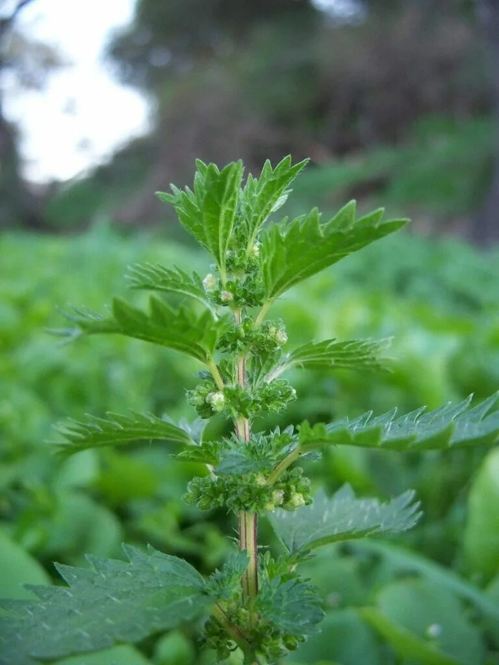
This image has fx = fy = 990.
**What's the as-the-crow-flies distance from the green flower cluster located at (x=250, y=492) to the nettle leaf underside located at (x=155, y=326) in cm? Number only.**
4.3

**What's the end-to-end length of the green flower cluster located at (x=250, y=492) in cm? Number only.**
2.6

